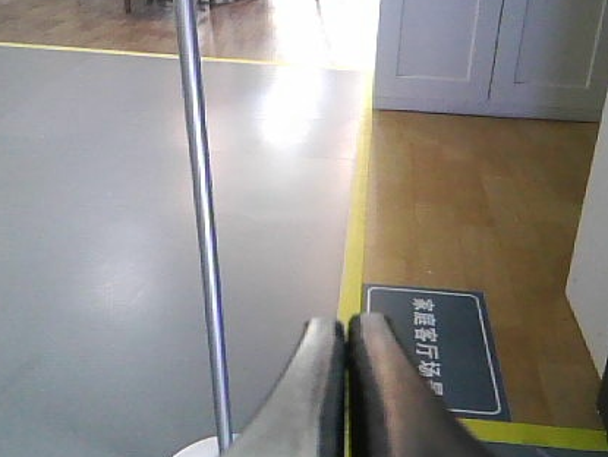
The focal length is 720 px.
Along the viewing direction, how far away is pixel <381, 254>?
Maybe 1.96 meters.
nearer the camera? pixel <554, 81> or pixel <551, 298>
It's pixel <551, 298>.
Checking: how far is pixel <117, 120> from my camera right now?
2.80 meters.
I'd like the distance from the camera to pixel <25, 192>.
About 2.27 meters from the camera.
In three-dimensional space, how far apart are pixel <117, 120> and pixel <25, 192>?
About 0.63 meters, straight-line.
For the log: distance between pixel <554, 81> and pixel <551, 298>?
They're about 1.34 meters apart.
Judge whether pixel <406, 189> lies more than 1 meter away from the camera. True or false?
True.
